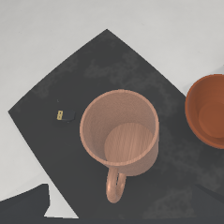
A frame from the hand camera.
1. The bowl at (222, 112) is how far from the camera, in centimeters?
29.9
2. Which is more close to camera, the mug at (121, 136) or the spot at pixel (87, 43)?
mug at (121, 136)
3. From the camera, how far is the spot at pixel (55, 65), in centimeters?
39.5
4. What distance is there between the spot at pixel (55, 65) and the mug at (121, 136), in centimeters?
18.3
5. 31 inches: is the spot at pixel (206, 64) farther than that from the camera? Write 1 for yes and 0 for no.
0
